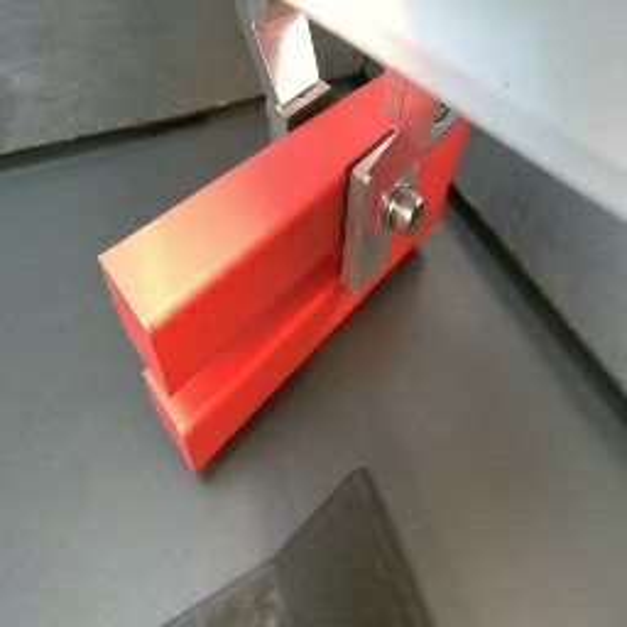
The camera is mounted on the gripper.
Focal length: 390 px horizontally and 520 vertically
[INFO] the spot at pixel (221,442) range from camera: 14.0 cm
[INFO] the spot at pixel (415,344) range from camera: 17.5 cm
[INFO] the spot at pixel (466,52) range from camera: 6.4 cm
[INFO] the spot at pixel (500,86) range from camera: 6.2 cm
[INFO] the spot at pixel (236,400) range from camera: 13.1 cm
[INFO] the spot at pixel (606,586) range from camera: 13.0 cm
